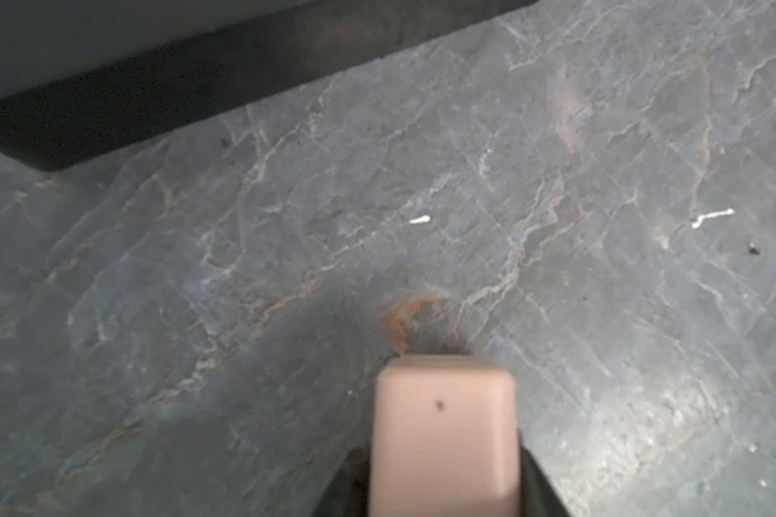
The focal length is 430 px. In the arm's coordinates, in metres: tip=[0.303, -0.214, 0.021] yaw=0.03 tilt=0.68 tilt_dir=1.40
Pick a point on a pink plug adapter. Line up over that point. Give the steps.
Pink plug adapter: at (443, 434)
Spot straight below the gripper: (436, 466)
Gap right in the picture ≈ -0.002 m
Gap up in the picture ≈ 0.011 m
Picture right, in the arm's axes = (cos(yaw), sin(yaw)) = (cos(0.03), sin(0.03)) = (1.000, 0.030)
Picture up, in the arm's axes = (-sin(yaw), cos(yaw)) = (-0.030, 1.000)
Move = gap right × picture right + gap up × picture up = -0.002 × (1.000, 0.030) + 0.011 × (-0.030, 1.000) = (-0.002, 0.011) m
Goal = tip + move = (0.303, -0.214) + (-0.002, 0.011) = (0.301, -0.203) m
Distance to move = √((-0.002)² + 0.011²) = 0.011 m
Already lined up (within 0.02 m)? 0.011 < 0.02, so yes
